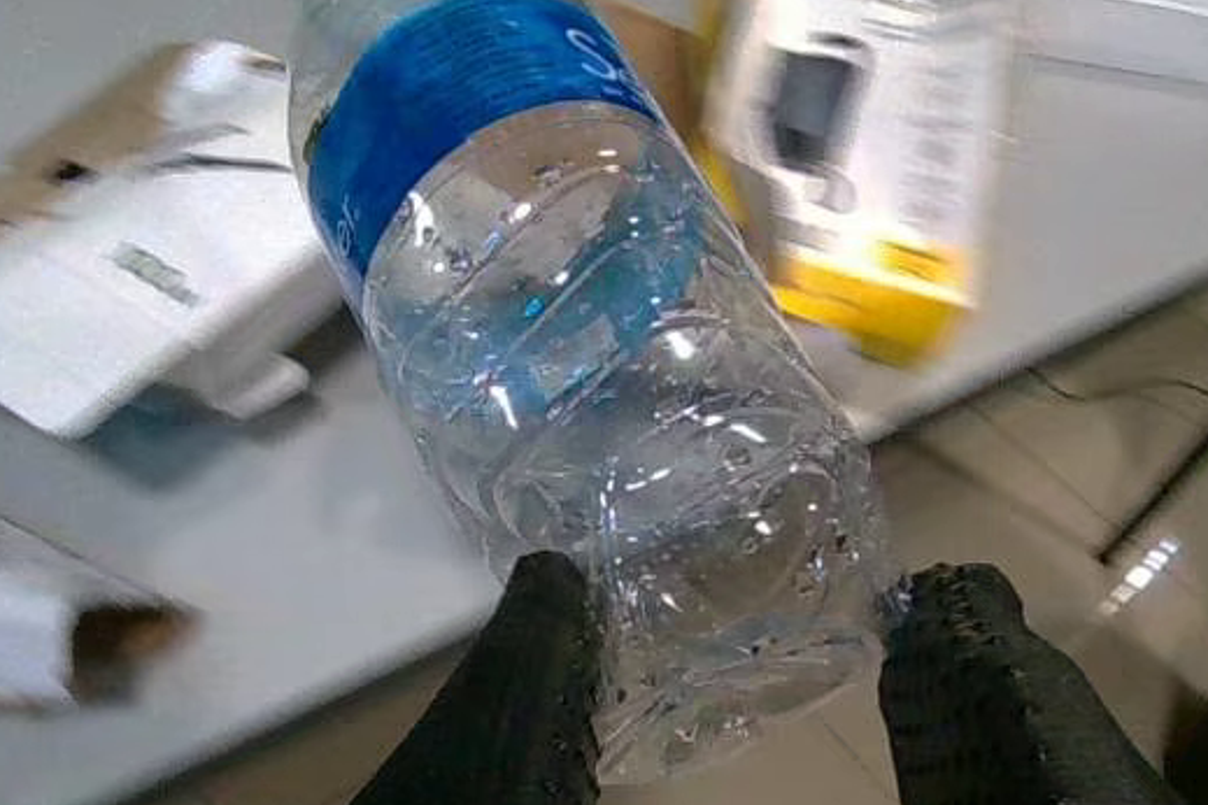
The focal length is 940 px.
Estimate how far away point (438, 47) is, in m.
0.116
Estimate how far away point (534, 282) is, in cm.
10.9
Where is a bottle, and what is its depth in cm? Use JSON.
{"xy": [599, 380], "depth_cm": 10.6}
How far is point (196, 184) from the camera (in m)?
0.210
